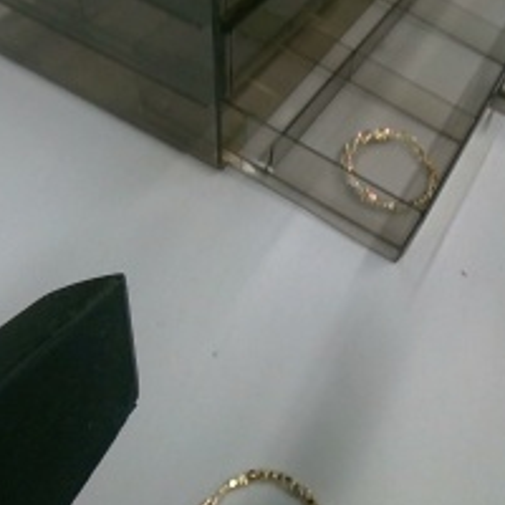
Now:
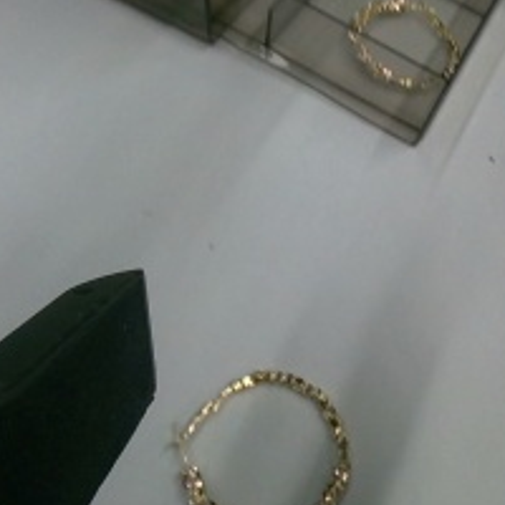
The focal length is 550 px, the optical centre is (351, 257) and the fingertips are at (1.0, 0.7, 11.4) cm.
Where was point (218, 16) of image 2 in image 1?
[227, 144]
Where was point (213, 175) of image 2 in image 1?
[217, 289]
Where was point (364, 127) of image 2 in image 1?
[352, 245]
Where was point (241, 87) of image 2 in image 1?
[244, 208]
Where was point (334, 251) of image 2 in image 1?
[323, 358]
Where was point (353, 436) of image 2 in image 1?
out of view
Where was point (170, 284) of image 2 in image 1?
[176, 388]
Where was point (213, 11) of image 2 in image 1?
[223, 139]
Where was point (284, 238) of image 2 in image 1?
[278, 346]
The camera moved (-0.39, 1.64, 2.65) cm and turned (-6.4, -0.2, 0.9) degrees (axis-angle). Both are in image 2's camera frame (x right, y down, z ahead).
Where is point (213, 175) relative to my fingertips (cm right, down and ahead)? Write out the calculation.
Same point in image 1: (217, 289)
Lens distortion: small
Corrected for the turn = (217, 289) rotated by (6.4, 0.2, -0.9) degrees = (219, 230)
Parallax in y = 230 - 175 = 55 px
Pixels from centre = 230 - 257 = -27 px
Depth = (focal length * move down - pixels from centre * move ahead) / parallax = (550 * 1.64 - (-27) * 2.65) / 55 = (902 - (-71.55)) / 55 = 973.55 / 55 = 17.7 cm
Right of the camera = (x - centre x) * depth / focal length = (213 - 351) * 17.7 / 550 = -4.4 cm
Down from the camera = (y - centre y) * depth / focal length = (175 - 257) * 17.7 / 550 = -2.6 cm
Offset = (right, down, depth) - fingertips = (-4.4, -2.6, 17.7) - (1.0, 0.7, 11.4) = (-5.4, -3.3, 6.3) cm
Is that point where the fingertips would close? no
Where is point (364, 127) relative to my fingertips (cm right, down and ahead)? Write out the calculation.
Same point in image 1: (352, 245)
Lens distortion: small
Corrected for the turn = (352, 245) rotated by (6.4, 0.2, -0.9) degrees = (353, 183)
Parallax in y = 183 - 127 = 56 px
Pixels from centre = 183 - 257 = -74 px
Depth = (focal length * move down - pixels from centre * move ahead) / parallax = (550 * 1.64 - (-74) * 2.65) / 56 = (902 - (-196.1)) / 56 = 1098.1 / 56 = 19.6 cm
Right of the camera = (x - centre x) * depth / focal length = (364 - 351) * 19.6 / 550 = 0.5 cm
Down from the camera = (y - centre y) * depth / focal length = (127 - 257) * 19.6 / 550 = -4.6 cm
Offset = (right, down, depth) - fingertips = (0.5, -4.6, 19.6) - (1.0, 0.7, 11.4) = (-0.5, -5.3, 8.2) cm
Is that point where the fingertips would close? no
